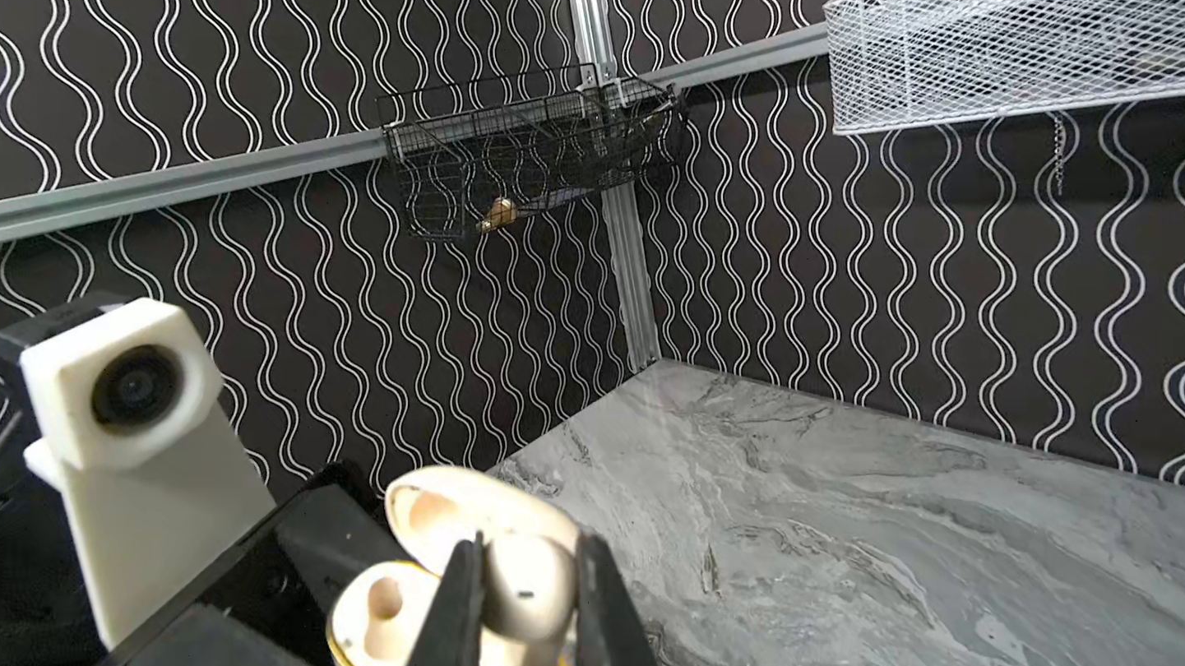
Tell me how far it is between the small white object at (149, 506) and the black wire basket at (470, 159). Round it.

59 centimeters

